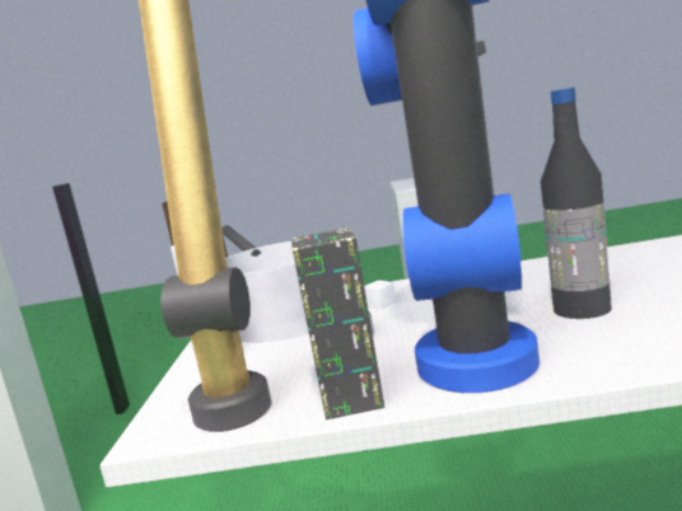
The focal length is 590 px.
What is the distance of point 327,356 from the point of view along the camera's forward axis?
0.628 meters

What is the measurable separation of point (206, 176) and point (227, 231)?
1.746 feet

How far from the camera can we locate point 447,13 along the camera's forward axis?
1.876 ft

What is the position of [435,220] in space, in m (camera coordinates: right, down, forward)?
(0.102, -0.037, 0.637)

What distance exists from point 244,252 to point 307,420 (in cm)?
46.5

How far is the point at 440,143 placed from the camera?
1.988 feet

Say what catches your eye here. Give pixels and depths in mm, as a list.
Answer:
- bottle (574, 219): 762 mm
- block (381, 294): 972 mm
- box (339, 322): 621 mm

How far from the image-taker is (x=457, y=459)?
203.1 centimetres

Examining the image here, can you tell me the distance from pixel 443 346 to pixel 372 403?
4.33 inches

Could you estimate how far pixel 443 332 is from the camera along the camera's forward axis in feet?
2.223

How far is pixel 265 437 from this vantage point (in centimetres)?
63.0

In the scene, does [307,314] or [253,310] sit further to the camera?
[253,310]

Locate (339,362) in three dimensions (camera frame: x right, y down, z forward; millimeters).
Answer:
(-2, 115, 631)

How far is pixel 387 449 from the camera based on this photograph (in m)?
2.166

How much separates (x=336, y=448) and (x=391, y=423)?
0.064 m

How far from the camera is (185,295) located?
63.9cm
